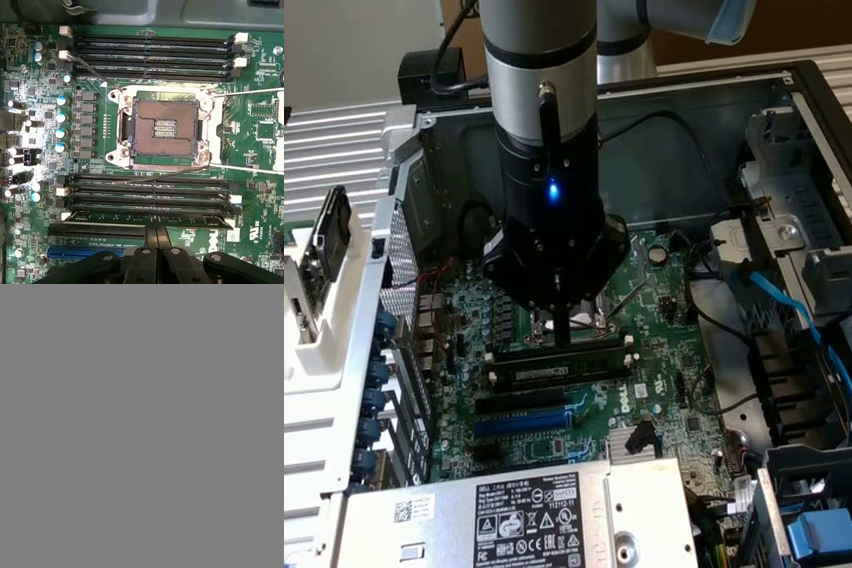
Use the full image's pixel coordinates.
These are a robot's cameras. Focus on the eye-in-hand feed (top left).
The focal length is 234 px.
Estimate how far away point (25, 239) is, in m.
0.218
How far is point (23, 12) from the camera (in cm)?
19.1
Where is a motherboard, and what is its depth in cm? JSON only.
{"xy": [257, 126], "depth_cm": 21.2}
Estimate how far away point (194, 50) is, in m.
0.208
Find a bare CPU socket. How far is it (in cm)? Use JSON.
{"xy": [165, 126], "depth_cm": 21.2}
